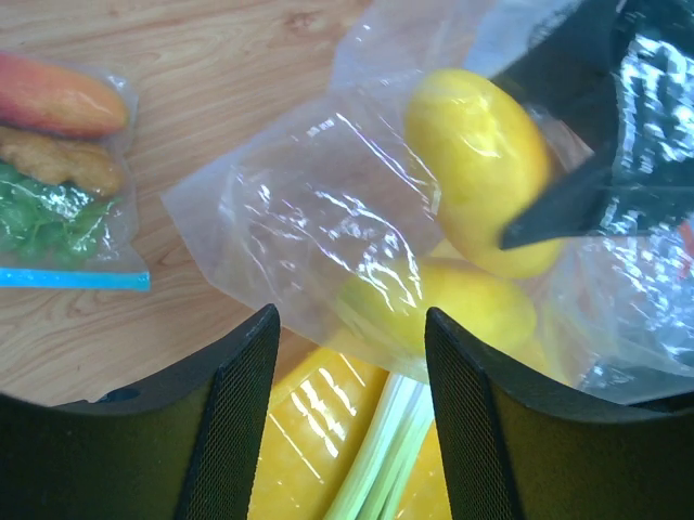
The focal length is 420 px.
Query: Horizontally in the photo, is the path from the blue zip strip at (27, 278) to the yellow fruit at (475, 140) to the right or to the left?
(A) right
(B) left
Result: (A) right
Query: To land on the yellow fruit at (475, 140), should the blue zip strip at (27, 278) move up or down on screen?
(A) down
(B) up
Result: (B) up
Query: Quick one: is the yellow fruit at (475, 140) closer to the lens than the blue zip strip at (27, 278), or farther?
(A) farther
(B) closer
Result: (B) closer
